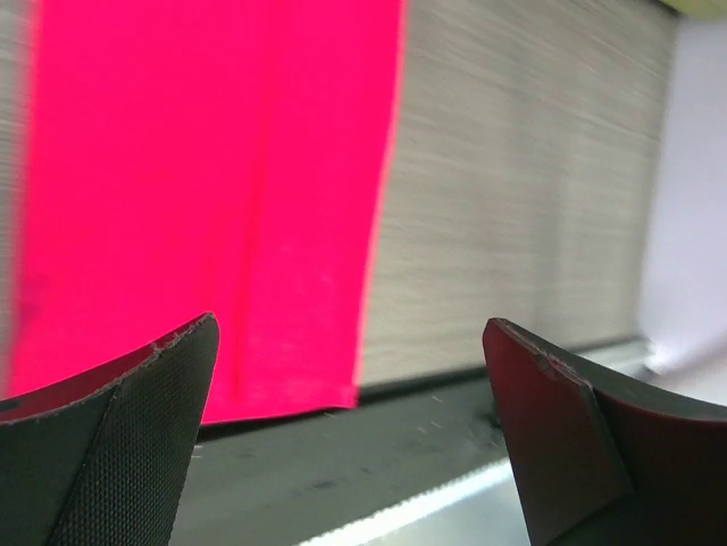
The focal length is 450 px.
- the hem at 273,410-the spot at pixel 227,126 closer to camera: The spot at pixel 227,126.
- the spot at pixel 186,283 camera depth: 0.279 m.
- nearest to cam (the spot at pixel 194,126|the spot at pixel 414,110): The spot at pixel 194,126.
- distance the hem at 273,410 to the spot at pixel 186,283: 0.111 m.
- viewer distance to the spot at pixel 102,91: 0.240 m.
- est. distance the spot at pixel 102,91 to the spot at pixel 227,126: 0.069 m.
